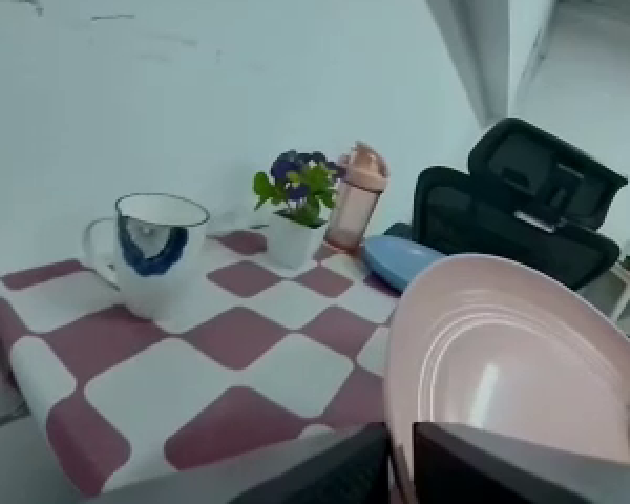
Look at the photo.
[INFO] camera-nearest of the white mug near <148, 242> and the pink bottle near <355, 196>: The white mug
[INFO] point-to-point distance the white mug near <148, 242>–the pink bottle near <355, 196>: 37.9 cm
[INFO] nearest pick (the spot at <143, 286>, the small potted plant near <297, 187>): The spot at <143, 286>
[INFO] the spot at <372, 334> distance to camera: 34.8 cm
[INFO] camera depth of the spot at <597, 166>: 41.9 cm
